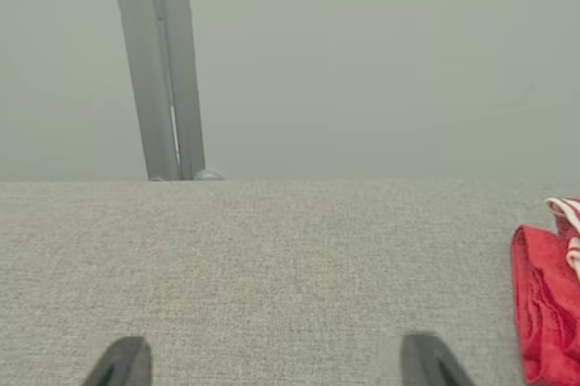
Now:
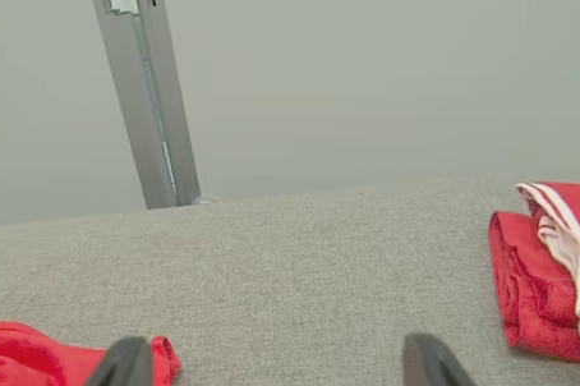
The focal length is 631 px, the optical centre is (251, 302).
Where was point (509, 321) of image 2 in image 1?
[528, 354]
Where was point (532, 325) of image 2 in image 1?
[554, 362]
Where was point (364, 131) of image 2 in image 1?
[382, 118]
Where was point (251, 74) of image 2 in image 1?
[269, 46]
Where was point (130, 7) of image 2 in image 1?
out of view
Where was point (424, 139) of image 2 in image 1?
[444, 133]
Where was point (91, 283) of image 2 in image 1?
[74, 260]
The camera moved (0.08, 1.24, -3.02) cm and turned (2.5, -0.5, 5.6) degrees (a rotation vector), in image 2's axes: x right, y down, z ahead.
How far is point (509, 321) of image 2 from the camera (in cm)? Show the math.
Same point in image 1: (528, 354)
Lens distortion: small
Without the rotation = (528, 354) rotated by (-2.5, 0.5, -5.6) degrees = (541, 354)
Shift in y = 354 − 321 = 33 px
Pixels from centre = 354 − 302 = 52 px
Depth = (focal length × move down − pixels from centre × move ahead) ÷ shift = (631 × 1.24 − 52 × (-3.02)) ÷ 33 = (782.44 − (-157.04)) ÷ 33 = 939.48 ÷ 33 = 28.5 cm
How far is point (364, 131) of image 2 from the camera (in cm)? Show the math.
Same point in image 1: (382, 118)
Lens distortion: small
Without the rotation = (382, 118) rotated by (-2.5, 0.5, -5.6) degrees = (369, 135)
Shift in x = 369 − 364 = 5 px, too small to triangulate
Depth by eye ≈ 75.0 cm
